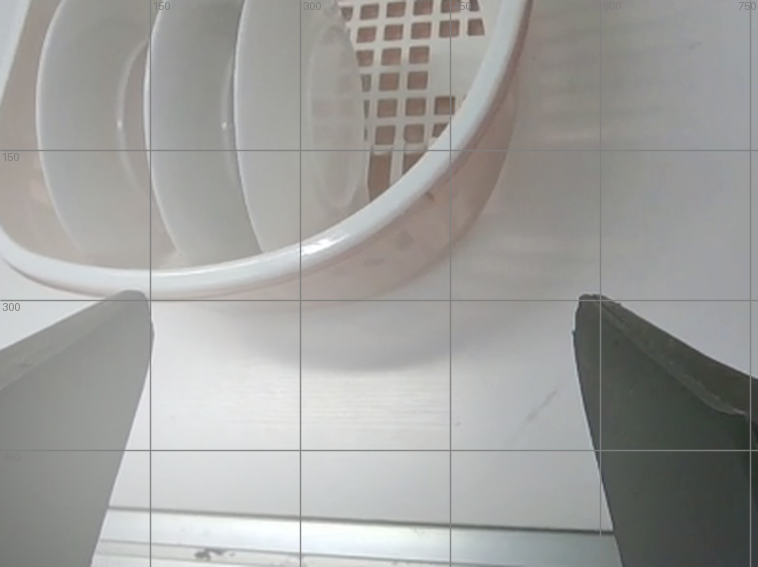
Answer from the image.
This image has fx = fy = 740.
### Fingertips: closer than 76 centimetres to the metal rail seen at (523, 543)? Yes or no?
yes

